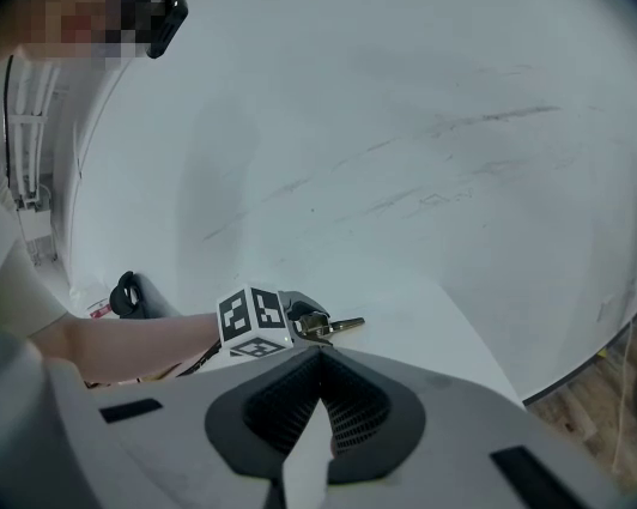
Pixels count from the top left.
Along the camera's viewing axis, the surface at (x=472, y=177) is 27.7cm out.
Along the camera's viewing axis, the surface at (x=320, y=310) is 33.7cm out.
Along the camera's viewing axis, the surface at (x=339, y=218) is 36.3cm out.
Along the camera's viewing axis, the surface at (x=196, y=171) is 40.3cm out.
